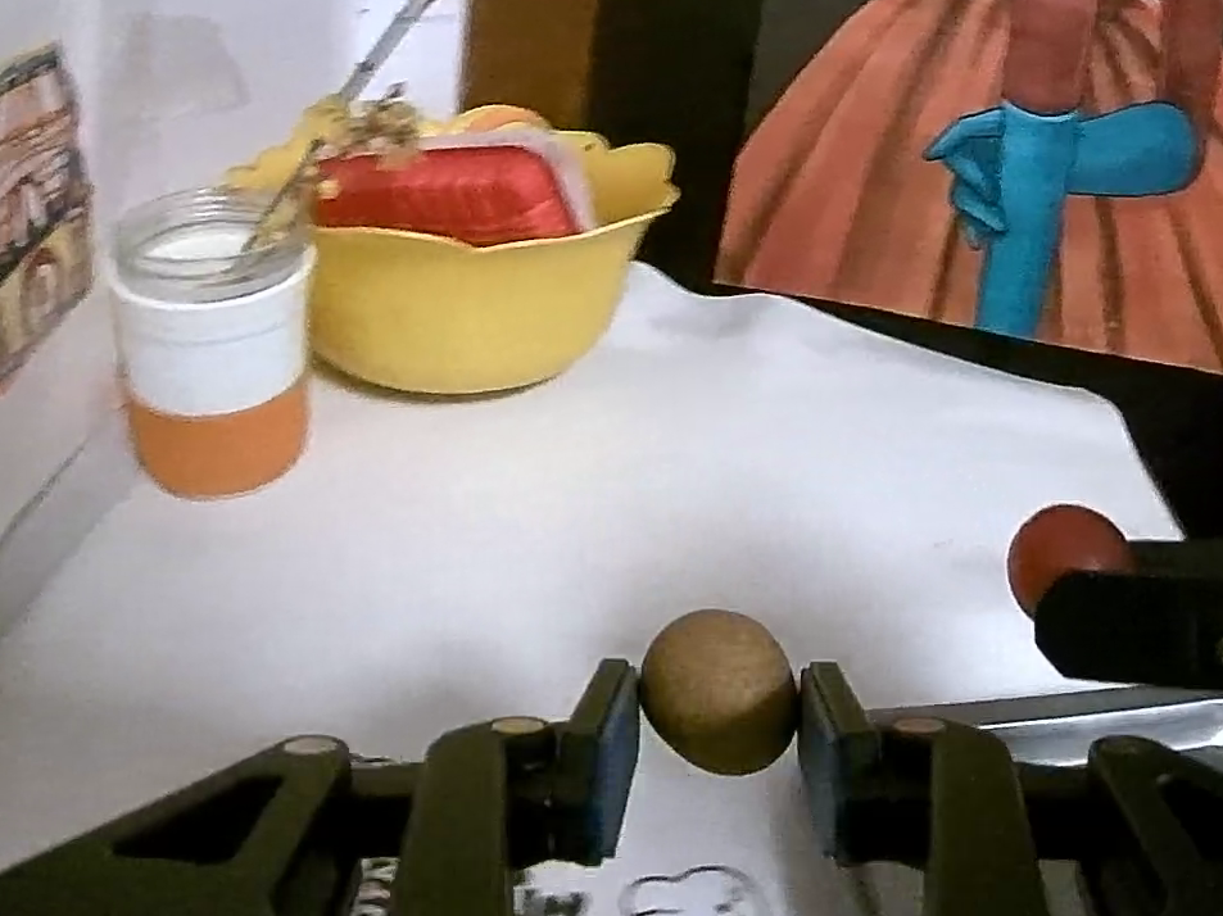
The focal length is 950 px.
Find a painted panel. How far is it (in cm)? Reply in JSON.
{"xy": [1069, 80], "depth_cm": 73.8}
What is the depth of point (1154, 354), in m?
0.884
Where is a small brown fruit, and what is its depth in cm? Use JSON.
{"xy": [719, 689], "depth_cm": 14.8}
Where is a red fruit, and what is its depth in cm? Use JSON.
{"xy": [1063, 548], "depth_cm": 16.2}
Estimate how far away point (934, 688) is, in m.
0.337
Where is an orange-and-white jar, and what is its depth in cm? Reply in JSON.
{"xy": [216, 362], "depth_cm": 31.7}
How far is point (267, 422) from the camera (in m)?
0.348
